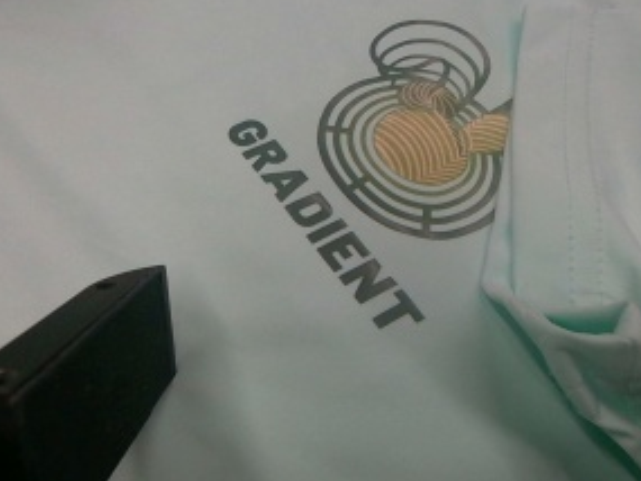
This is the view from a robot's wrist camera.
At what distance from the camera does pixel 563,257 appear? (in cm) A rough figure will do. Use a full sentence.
The distance from the camera to pixel 563,257 is 8 centimeters.
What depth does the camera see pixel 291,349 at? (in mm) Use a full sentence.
In camera coordinates, pixel 291,349 has a depth of 83 millimeters.
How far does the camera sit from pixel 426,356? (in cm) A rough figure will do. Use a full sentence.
Looking through the camera, pixel 426,356 is about 8 centimeters away.
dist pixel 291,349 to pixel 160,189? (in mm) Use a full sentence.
The straight-line distance between pixel 291,349 and pixel 160,189 is 43 millimeters.
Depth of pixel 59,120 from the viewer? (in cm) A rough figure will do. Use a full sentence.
Measured from the camera, pixel 59,120 is 11 centimeters away.
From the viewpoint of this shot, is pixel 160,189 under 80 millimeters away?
No
